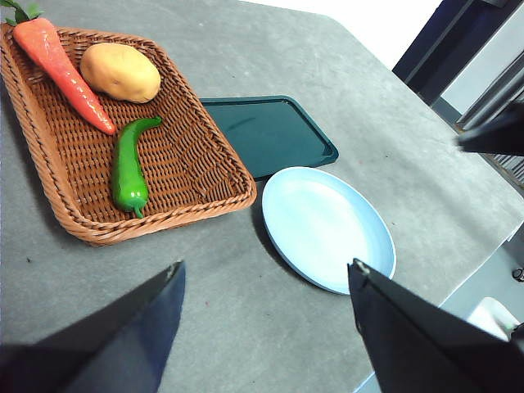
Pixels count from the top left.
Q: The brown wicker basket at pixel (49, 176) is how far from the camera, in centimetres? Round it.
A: 30 cm
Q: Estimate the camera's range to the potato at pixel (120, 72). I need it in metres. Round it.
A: 0.43 m
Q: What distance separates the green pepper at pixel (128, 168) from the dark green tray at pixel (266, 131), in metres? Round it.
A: 0.27 m
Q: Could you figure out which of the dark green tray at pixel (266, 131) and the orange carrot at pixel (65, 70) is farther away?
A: the dark green tray
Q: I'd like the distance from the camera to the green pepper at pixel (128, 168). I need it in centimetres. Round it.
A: 37 cm
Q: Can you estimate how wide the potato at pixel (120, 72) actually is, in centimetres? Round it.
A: 6 cm
